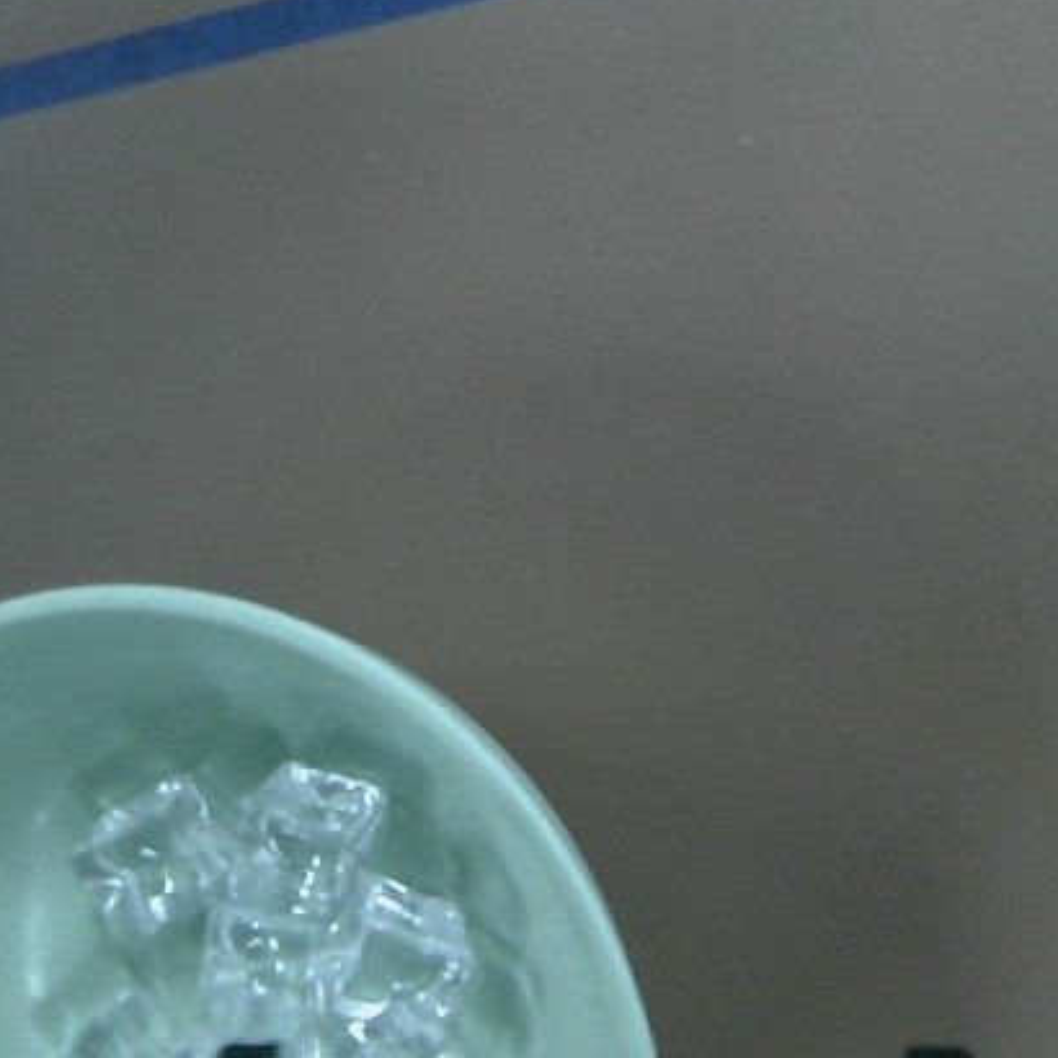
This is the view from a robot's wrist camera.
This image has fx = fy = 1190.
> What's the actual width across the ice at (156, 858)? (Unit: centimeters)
approx. 2.5 cm
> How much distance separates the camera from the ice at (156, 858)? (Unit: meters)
approx. 0.193 m
